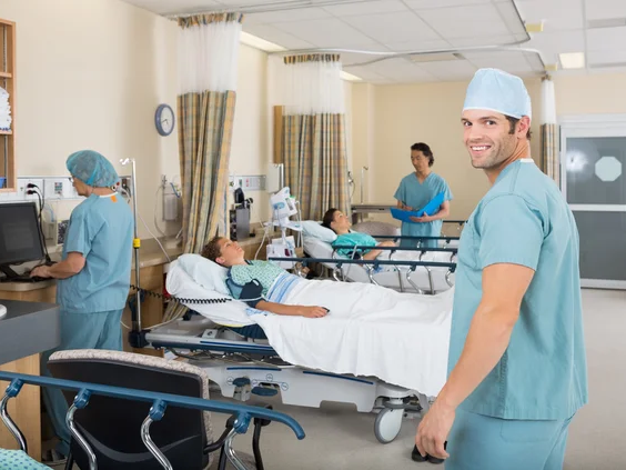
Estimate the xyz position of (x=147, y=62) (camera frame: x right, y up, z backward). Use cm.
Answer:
(-119, 124, -516)

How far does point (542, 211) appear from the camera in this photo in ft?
5.23

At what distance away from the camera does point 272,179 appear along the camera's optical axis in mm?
6783

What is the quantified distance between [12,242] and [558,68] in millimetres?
6487

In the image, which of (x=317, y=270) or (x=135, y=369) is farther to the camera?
(x=317, y=270)

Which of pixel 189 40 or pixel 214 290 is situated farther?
pixel 189 40

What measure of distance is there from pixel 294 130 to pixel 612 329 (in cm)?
349

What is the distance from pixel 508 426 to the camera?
1667 mm

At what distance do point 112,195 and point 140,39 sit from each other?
1.79 metres

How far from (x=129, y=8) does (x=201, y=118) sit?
0.89m

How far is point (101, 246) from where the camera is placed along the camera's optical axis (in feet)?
11.9

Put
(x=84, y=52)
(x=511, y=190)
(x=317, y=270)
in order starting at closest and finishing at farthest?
(x=511, y=190), (x=84, y=52), (x=317, y=270)

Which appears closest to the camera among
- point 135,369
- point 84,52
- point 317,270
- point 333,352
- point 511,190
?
point 511,190

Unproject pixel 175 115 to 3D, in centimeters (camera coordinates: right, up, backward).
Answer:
(-106, 93, -556)

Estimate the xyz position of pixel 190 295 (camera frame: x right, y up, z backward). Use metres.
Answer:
(-0.67, -0.33, -3.94)

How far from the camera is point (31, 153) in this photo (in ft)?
13.6

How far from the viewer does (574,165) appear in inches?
358

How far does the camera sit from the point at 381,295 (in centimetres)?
419

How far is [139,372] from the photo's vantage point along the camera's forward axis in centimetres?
211

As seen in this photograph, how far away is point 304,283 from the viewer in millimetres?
4402

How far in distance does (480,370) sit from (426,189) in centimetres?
527

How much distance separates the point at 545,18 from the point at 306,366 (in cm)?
349

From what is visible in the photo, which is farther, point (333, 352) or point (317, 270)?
point (317, 270)
